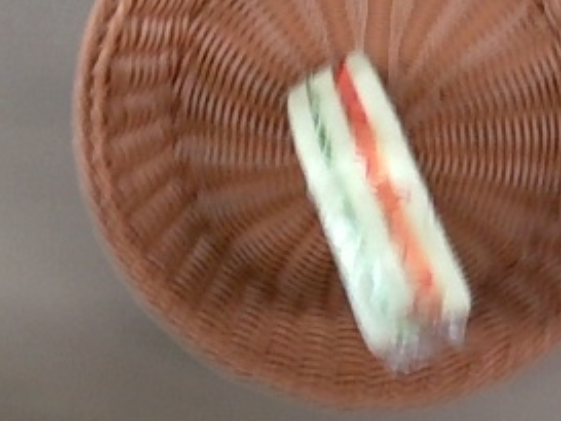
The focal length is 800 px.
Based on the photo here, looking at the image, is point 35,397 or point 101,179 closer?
point 101,179

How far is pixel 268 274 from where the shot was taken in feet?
1.548

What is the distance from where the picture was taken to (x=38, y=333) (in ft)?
1.708

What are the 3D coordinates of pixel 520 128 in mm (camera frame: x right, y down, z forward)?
(131, -45, 425)

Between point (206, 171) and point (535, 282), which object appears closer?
point (535, 282)

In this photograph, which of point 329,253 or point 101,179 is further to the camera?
point 329,253

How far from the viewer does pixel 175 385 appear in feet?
1.703

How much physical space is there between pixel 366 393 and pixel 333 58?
0.600 feet

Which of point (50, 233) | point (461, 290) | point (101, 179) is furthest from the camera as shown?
point (50, 233)

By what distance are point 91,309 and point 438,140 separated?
238 mm

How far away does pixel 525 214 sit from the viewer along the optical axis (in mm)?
438

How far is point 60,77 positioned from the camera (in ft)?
1.528

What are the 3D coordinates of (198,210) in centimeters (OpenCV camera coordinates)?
(-4.5, 0.1, 46.6)

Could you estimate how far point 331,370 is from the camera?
0.447 metres

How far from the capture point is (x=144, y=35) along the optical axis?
41.7cm

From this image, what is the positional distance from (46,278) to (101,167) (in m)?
0.120

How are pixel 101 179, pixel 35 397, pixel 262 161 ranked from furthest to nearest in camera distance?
pixel 35 397 > pixel 262 161 > pixel 101 179

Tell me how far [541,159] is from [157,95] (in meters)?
0.210

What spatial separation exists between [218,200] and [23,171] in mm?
116

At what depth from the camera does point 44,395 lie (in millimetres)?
535

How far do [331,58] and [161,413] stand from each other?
0.258 m

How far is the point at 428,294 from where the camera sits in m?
0.342

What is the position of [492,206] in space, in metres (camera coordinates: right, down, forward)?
(0.119, -0.002, 0.440)
